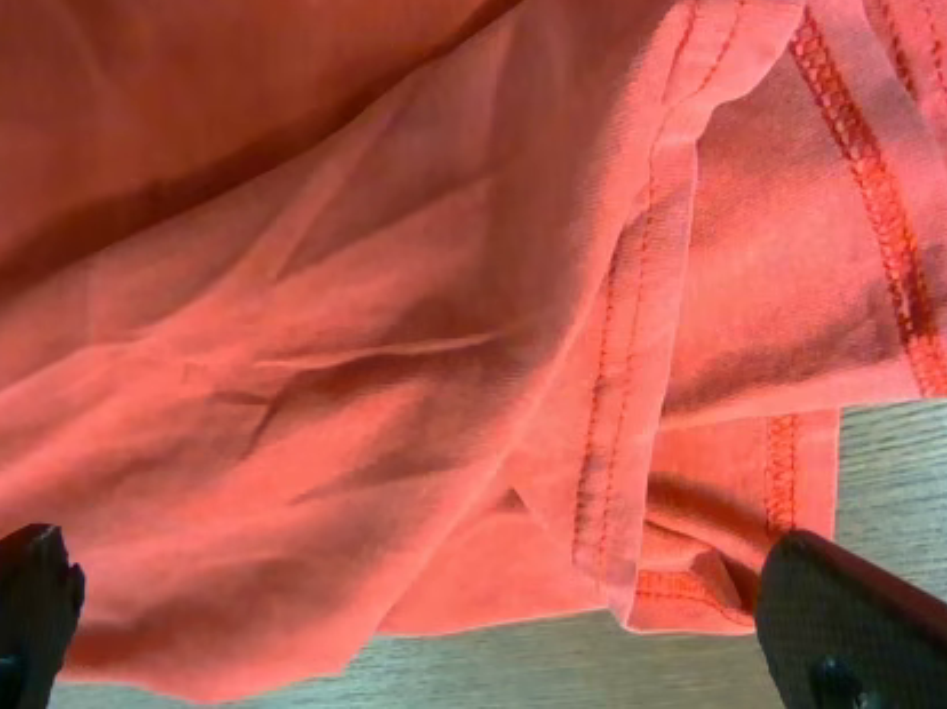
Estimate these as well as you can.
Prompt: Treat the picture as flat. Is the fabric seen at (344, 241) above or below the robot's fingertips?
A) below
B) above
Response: B

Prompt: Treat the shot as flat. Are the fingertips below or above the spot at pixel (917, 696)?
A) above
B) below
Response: A

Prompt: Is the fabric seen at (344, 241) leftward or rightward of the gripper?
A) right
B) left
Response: B

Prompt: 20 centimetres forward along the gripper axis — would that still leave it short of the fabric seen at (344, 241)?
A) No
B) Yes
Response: A

